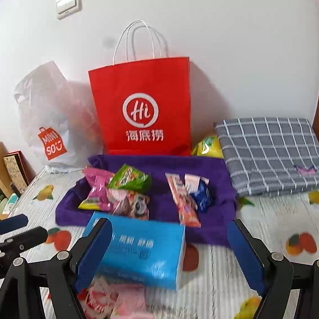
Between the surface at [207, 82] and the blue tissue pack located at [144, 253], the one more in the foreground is the blue tissue pack located at [144, 253].
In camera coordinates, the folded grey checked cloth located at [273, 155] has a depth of 38.0 cm.
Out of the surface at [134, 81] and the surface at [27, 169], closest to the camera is the surface at [134, 81].
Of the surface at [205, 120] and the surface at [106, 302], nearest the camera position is the surface at [106, 302].
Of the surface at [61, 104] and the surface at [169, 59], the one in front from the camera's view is the surface at [169, 59].
